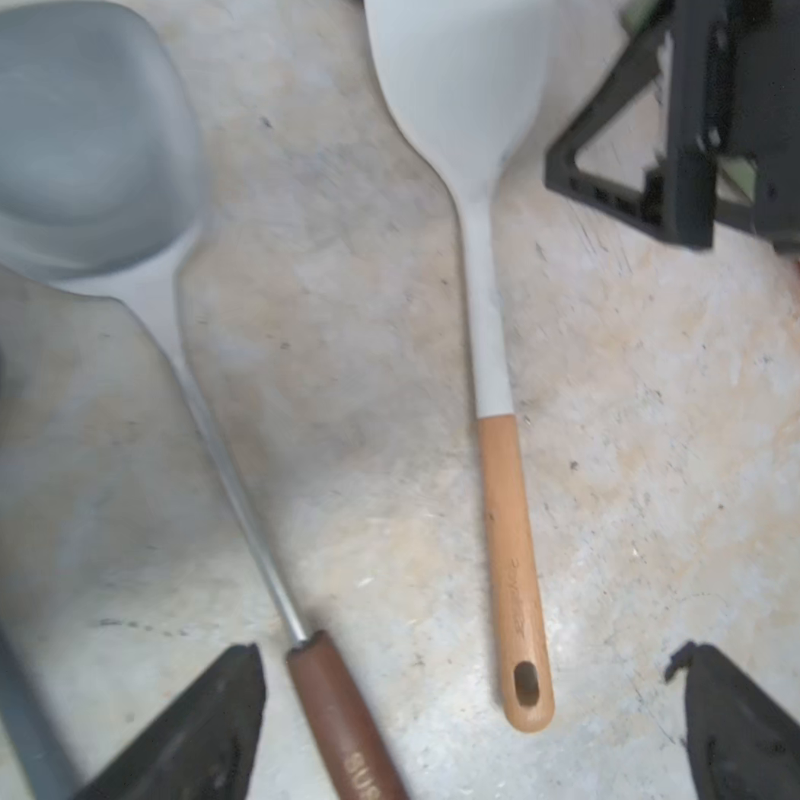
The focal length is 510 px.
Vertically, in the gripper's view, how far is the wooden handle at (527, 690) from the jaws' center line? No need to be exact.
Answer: 0.12 meters down.
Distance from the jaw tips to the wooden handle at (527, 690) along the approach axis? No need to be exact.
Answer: 0.07 meters.
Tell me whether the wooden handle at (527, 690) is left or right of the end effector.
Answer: Right.
